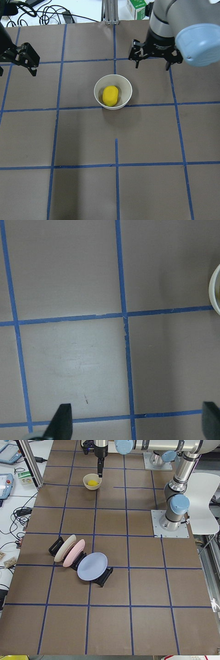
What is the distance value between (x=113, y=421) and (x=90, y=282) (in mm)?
325

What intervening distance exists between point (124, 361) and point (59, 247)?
0.927ft

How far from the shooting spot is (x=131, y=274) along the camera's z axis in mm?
454

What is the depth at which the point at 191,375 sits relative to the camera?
477 mm

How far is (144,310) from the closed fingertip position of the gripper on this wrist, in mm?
324

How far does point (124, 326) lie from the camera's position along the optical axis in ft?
1.538

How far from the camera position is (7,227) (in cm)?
45.1

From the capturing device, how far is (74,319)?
0.471 m

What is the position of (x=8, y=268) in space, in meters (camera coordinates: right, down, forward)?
(-0.217, -0.130, 0.462)

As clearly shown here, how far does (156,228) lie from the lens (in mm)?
439

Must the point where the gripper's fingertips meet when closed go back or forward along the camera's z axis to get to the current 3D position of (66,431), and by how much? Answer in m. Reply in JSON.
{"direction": "back", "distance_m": 0.026}

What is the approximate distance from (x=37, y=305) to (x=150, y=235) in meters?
0.282

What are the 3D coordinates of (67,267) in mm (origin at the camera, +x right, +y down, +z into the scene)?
(-90, -133, 457)

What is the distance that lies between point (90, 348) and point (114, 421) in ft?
0.601

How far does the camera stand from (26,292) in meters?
0.467

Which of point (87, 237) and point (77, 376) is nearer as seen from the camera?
point (87, 237)

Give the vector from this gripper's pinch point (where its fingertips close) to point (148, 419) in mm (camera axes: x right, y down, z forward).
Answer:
(72, 151, 335)

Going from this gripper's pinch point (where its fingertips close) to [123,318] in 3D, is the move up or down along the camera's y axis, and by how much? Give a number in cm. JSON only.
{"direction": "up", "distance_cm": 8.3}

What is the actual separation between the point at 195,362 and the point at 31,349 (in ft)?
1.215

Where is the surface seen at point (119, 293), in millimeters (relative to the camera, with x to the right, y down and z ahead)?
(20, -80, 460)

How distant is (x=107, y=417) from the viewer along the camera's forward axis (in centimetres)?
49.8

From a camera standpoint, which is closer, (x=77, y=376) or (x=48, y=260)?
(x=48, y=260)

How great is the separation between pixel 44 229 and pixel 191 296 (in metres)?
0.341

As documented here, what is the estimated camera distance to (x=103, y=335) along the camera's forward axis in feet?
1.553
